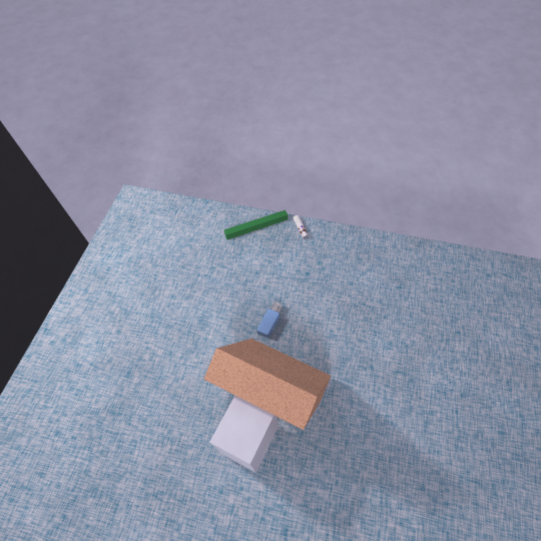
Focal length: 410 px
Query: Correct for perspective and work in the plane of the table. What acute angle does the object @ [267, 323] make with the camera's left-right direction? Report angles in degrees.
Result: 64
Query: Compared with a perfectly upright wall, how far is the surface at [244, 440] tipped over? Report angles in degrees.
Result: 90
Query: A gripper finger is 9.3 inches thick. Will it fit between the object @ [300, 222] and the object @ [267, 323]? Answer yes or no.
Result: no
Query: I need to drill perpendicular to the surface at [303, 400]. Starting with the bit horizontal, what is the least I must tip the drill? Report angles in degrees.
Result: 61
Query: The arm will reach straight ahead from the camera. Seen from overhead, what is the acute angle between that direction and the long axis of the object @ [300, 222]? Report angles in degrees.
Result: 15
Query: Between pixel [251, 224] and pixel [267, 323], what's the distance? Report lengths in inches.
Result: 6.9
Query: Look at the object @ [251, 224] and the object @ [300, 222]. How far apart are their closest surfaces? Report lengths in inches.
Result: 0.4
